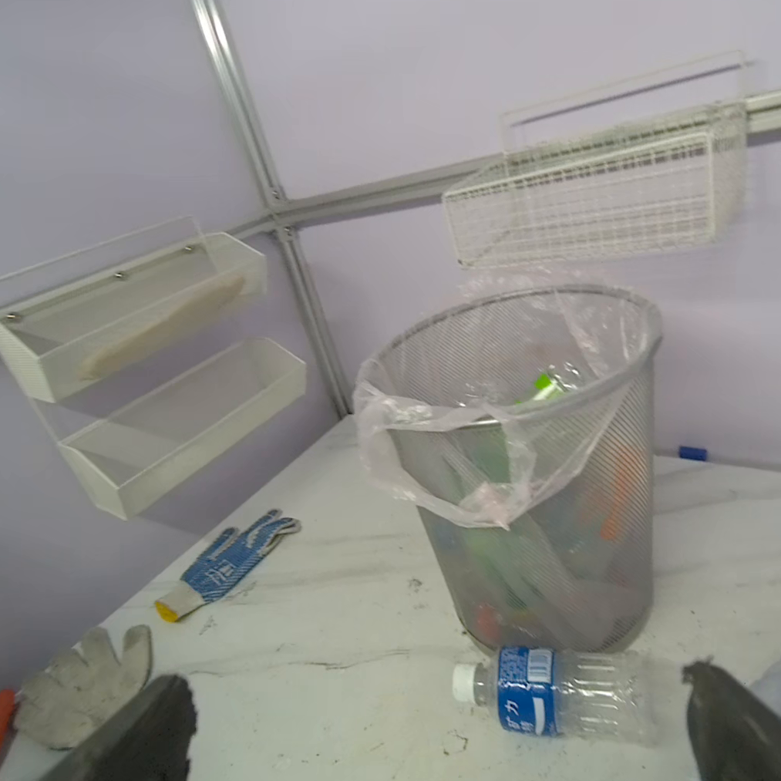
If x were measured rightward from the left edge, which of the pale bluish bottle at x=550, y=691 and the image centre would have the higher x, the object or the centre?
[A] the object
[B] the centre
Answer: [A] the object
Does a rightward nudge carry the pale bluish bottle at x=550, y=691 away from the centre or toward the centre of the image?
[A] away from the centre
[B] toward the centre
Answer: [A] away from the centre
